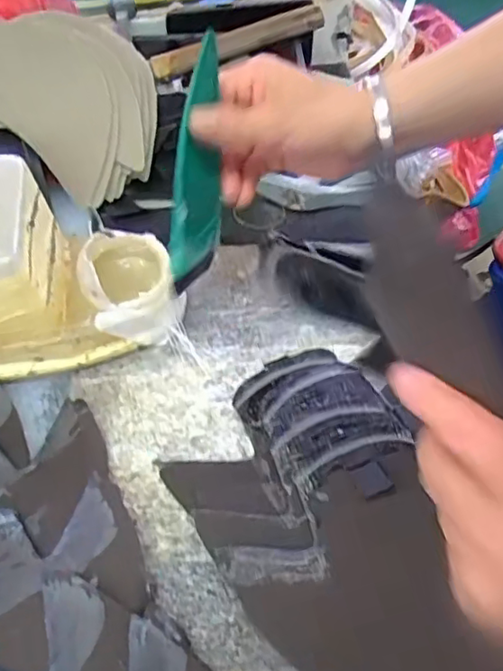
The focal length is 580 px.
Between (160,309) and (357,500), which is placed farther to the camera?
(160,309)

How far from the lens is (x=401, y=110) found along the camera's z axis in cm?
35.3

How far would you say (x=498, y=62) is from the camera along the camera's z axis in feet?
1.174

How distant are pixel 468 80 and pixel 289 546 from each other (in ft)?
0.989

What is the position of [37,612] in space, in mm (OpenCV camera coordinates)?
(-130, 171, 342)

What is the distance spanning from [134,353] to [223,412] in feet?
0.289

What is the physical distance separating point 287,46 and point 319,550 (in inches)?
22.43

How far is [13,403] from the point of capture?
0.442 meters

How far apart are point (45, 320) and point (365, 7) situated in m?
0.816

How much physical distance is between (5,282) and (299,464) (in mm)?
220

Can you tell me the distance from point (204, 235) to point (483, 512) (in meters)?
0.235

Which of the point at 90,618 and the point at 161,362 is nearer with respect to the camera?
the point at 90,618

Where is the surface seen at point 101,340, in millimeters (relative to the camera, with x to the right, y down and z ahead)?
(-113, 7, 442)

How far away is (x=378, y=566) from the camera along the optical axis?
1.140 ft

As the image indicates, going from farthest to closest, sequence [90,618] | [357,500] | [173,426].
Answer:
[173,426], [357,500], [90,618]

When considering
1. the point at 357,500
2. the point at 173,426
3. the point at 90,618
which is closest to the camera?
the point at 90,618

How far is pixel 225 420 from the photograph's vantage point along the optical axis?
16.76 inches

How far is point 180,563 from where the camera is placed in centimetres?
37.0

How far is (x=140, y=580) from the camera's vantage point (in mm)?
350

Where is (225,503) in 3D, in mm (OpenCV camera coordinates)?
(-17, 114, 380)

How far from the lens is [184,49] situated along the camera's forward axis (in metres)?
0.656

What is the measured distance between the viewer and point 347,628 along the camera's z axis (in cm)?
33.0
